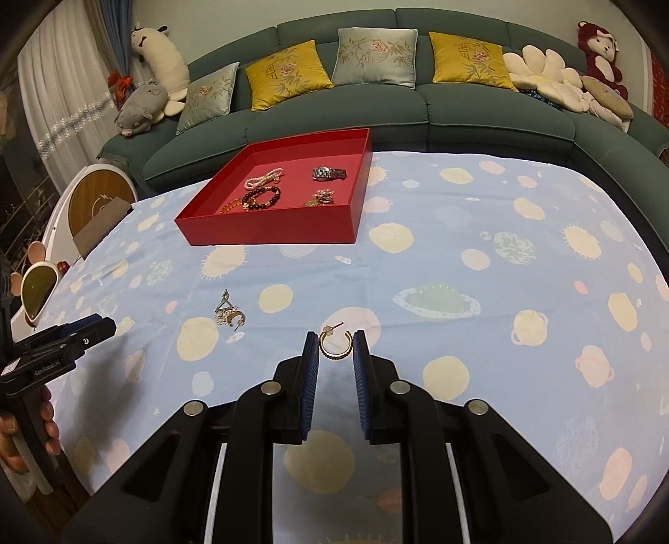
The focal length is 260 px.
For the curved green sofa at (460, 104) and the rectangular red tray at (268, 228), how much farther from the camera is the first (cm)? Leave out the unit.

43.1

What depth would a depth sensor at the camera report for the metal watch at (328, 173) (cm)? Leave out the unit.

36.5

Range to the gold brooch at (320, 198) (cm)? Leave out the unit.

32.5

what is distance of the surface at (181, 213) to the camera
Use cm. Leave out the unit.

30.3

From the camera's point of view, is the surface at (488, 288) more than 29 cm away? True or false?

False

